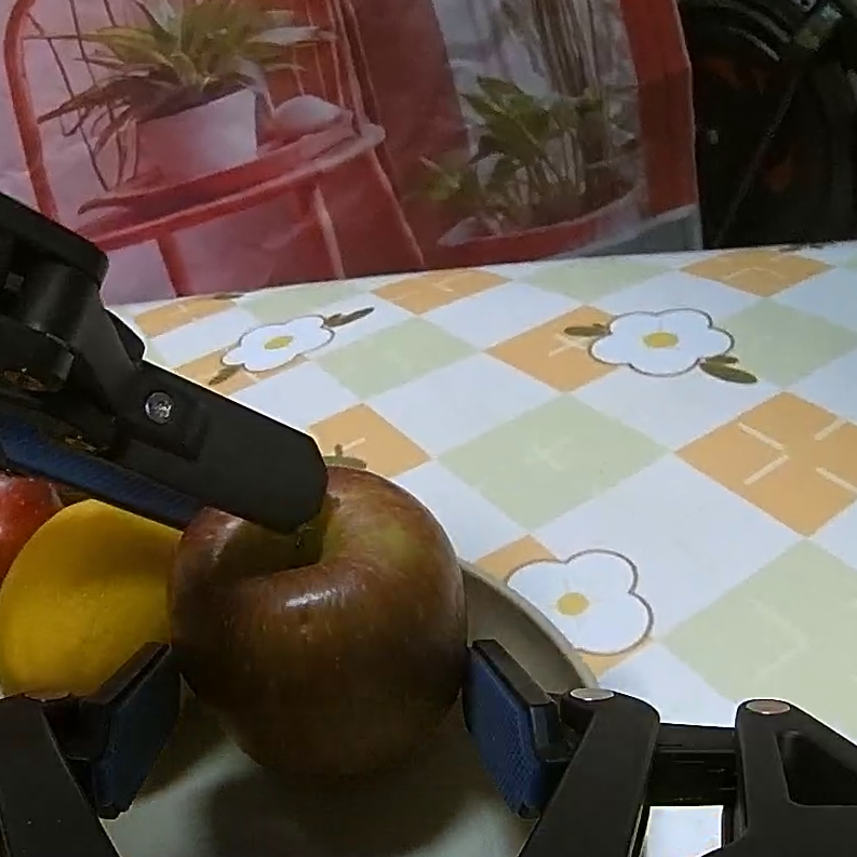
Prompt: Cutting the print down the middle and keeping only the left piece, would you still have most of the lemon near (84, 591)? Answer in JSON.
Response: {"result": "yes"}

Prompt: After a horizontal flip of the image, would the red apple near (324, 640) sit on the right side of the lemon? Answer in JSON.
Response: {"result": "no"}

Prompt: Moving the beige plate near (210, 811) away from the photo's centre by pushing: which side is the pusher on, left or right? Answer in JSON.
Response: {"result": "right"}

